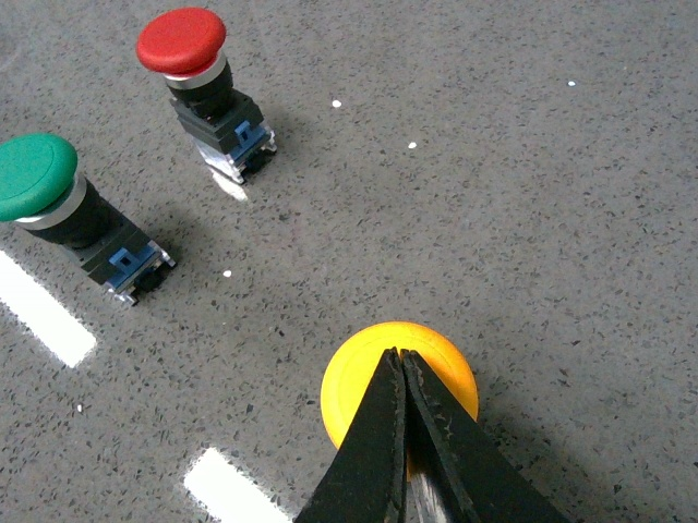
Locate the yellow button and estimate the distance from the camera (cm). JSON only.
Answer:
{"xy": [347, 390], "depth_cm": 10.4}

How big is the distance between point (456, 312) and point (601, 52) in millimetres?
198

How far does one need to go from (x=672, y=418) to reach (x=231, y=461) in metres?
0.175

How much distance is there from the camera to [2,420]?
0.641ft

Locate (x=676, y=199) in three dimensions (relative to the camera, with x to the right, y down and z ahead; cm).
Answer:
(16.1, -3.3, 21.1)

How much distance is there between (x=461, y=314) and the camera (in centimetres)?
19.7

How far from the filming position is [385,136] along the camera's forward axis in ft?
0.831

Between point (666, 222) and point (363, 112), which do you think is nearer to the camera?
point (666, 222)

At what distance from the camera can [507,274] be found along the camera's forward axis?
0.204m

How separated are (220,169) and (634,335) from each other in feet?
0.726

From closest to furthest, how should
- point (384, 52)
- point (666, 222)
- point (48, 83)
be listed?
point (666, 222), point (384, 52), point (48, 83)

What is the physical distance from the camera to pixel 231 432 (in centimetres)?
18.2

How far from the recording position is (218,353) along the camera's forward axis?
0.655 ft

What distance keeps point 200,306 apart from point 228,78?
0.109 metres

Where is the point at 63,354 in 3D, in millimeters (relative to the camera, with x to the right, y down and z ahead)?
(-138, 43, 208)

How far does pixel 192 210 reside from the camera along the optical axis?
242 millimetres

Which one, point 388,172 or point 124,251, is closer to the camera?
point 124,251

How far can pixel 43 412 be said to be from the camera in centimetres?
19.5
